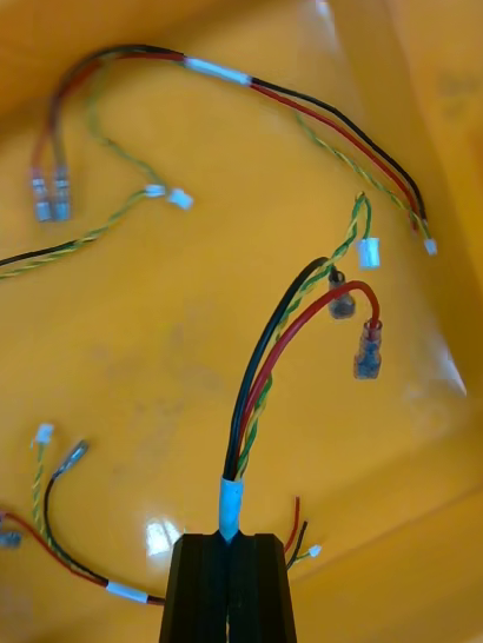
Based on this photo, what's the distance between the spot at pixel (383,146) and the spot at pixel (151,90), in mm? Number only.

99

The spot at pixel (10,145) is how far from the spot at pixel (302,472), in mm? Number only.

198

Say the depth of the spot at pixel (383,146). In mm, please. Number only.

200

